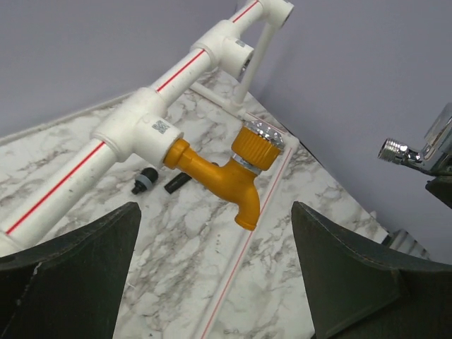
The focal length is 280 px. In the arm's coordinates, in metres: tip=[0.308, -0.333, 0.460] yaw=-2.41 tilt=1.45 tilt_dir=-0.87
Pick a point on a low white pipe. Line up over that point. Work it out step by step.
Low white pipe: pixel (25, 226)
Spot straight below the gripper: (160, 308)
Offset right in the image: about -0.106 m
Offset up in the image: about -0.001 m
Image right, in the arm's axes = (cos(yaw), sin(yaw)) = (cos(-2.41), sin(-2.41)) = (-0.744, -0.668)
Image up, in the arm's axes = (-sin(yaw), cos(yaw)) = (0.668, -0.744)
Move = offset right * image right + offset up * image up = -0.106 * (-0.744, -0.668) + (-0.001) * (0.668, -0.744) = (0.078, 0.072) m
New position = tip + move = (0.308, -0.333) + (0.078, 0.072) = (0.386, -0.261) m
Distance to move = sqrt(0.078^2 + 0.072^2) = 0.106 m
Lined up to begin with (within 0.02 m)? 0.106 >= 0.02, so no
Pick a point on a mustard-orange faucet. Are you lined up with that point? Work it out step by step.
Mustard-orange faucet: pixel (258, 145)
Spot straight below the gripper: (160, 308)
Offset right in the image: about 0.037 m
Offset up in the image: about 0.069 m
Image right, in the arm's axes = (cos(yaw), sin(yaw)) = (cos(-2.41), sin(-2.41)) = (-0.744, -0.668)
Image up, in the arm's axes = (-sin(yaw), cos(yaw)) = (0.668, -0.744)
Move = offset right * image right + offset up * image up = 0.037 * (-0.744, -0.668) + 0.069 * (0.668, -0.744) = (0.019, -0.076) m
New position = tip + move = (0.308, -0.333) + (0.019, -0.076) = (0.327, -0.409) m
Distance to move = sqrt(0.019^2 + (-0.076)^2) = 0.078 m
Lined up (within 0.02 m)? 0.078 >= 0.02, so no
